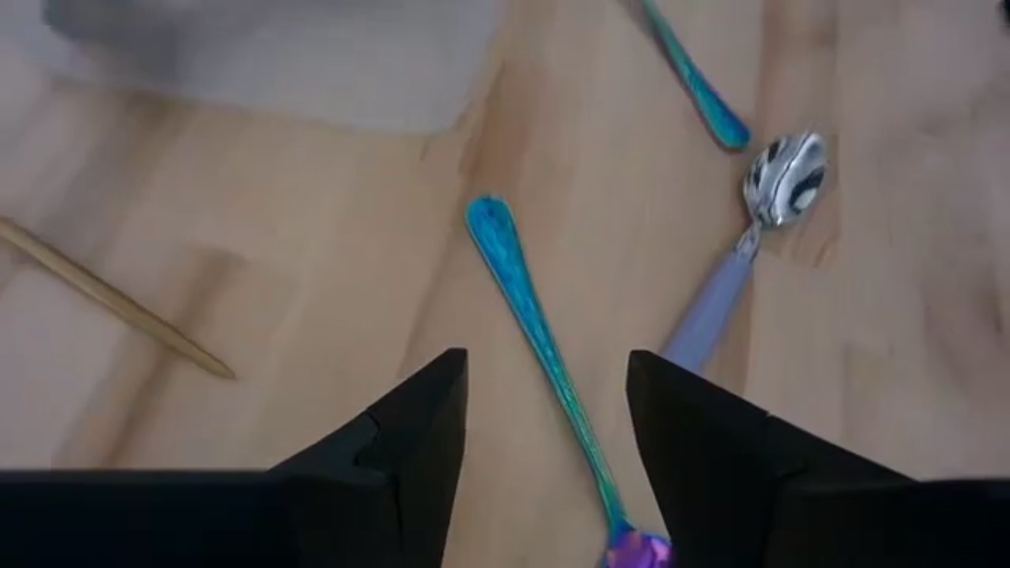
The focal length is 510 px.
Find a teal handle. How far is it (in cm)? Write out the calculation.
Position in the image: (534, 324)
Edge pixels: (480, 199), (630, 528)
Span in the image = sqrt((630 - 480)**2 + (528 - 199)**2) = 362 px
Actual span ~ 14.0 cm
Distance = focal length * actual span / span in the image = 510 * 14.0 / 362 = 19.7 cm
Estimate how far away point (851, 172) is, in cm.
27.0
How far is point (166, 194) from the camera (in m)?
0.19
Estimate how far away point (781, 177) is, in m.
0.24
